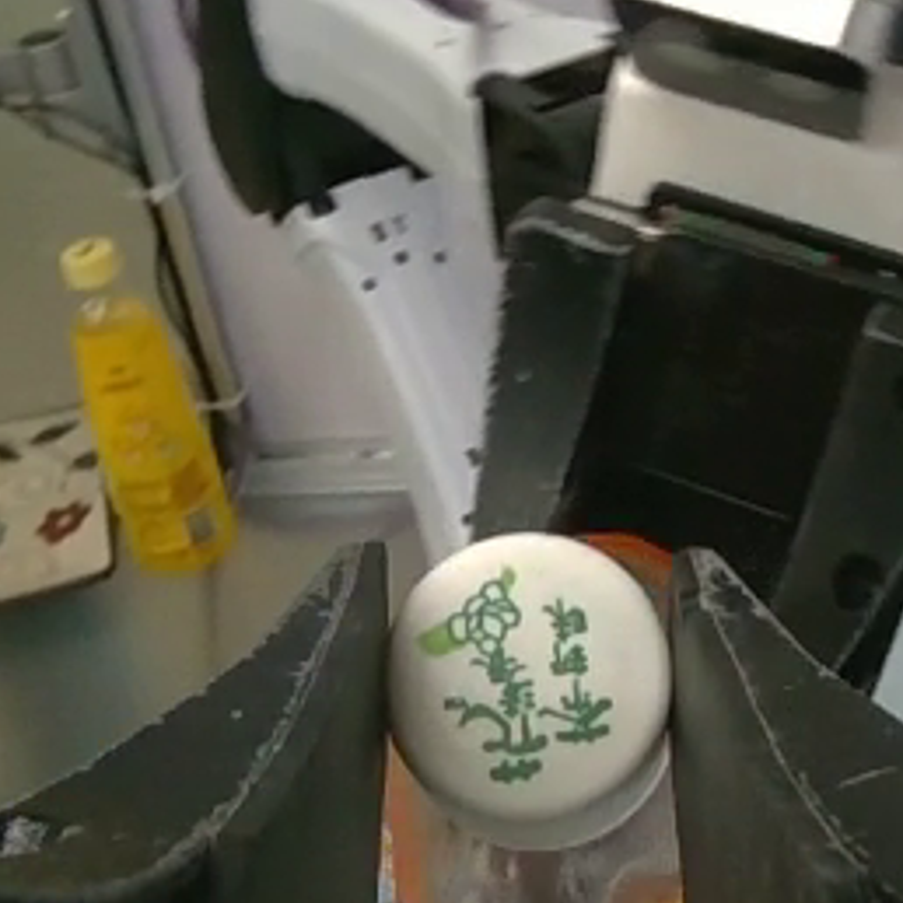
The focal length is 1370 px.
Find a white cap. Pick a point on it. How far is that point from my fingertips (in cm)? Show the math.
Where the fingertips would meet: pixel (536, 566), depth ≈ 14.9 cm
White cap: pixel (526, 645), depth ≈ 13.8 cm
Ahead = object depth - fingertip depth = 13.8 - 14.9 = -1.1 cm
Right of the fingertips ≈ -0.1 cm
Down from the fingertips ≈ 0.7 cm
Distance = √(ahead² + right² + down²) = √((-1.1)² + (-0.1)² + 0.7²) = 1.3 cm
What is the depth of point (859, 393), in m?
0.22
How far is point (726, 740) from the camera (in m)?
0.09
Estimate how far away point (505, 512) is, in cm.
24.5
